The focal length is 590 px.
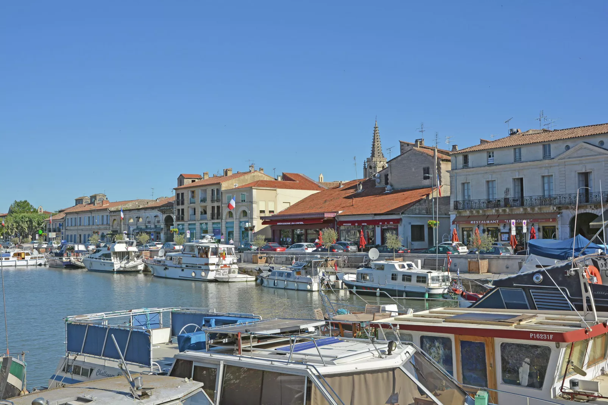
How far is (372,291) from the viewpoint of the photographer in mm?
34844

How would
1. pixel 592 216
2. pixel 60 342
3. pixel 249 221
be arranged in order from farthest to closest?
pixel 249 221 > pixel 592 216 > pixel 60 342

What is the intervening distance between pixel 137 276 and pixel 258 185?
19.1 m

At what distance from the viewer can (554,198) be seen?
140 feet

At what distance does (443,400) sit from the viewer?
24.3 ft

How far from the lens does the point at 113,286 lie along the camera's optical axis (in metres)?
46.2

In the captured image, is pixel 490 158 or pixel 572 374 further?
pixel 490 158

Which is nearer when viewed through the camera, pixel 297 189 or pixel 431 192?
pixel 431 192

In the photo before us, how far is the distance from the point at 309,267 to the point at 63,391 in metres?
33.6

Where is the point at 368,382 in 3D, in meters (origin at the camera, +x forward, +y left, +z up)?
(6.95, -0.76, -2.13)

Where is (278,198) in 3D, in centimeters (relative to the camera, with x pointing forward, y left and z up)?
(7069, 311, 52)

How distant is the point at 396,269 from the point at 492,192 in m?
16.2

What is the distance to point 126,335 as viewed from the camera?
12.2m

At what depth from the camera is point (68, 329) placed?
1345 centimetres

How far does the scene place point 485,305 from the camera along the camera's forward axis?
15.9m

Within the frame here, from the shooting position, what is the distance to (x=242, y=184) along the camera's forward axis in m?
74.2

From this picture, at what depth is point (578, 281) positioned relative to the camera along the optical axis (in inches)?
620

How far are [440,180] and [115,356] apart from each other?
4707 centimetres

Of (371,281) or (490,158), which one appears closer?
(371,281)

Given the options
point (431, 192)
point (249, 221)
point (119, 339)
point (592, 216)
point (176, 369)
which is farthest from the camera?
point (249, 221)

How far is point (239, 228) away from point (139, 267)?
14603 millimetres

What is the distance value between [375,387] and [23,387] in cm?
902

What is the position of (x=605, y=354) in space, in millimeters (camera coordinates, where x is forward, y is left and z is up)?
(10516, -5391, -2721)
